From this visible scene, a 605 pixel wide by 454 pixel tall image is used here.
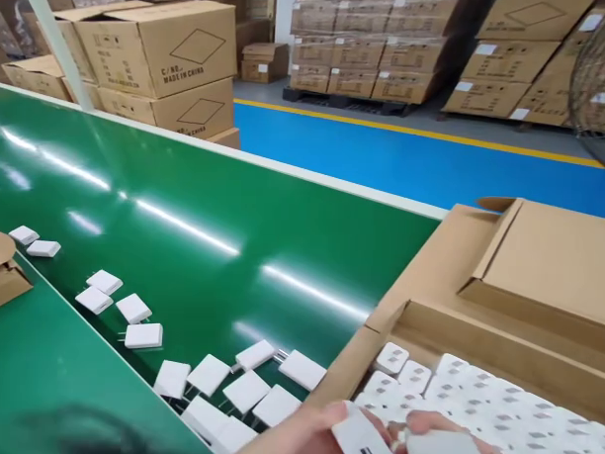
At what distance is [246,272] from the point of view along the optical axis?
1.637m

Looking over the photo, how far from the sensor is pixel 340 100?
8.550 feet

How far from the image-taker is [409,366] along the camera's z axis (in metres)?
0.406

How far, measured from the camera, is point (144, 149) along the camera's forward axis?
1.134 m

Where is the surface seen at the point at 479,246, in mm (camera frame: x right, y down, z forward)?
(269, 38, 621)

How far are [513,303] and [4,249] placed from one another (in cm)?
66.8

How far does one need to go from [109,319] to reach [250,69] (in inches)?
132.81

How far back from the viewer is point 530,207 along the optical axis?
0.624 meters

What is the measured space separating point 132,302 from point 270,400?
0.252 metres

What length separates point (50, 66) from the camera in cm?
118.9

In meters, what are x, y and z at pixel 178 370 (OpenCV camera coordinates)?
(-0.157, 0.244, 0.388)

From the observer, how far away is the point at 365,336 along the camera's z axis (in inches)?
18.62

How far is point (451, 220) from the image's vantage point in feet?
2.181

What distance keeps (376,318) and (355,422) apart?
0.299 m

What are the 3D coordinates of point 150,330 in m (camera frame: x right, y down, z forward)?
(-0.215, 0.198, 0.421)

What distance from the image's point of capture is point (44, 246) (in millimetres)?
509
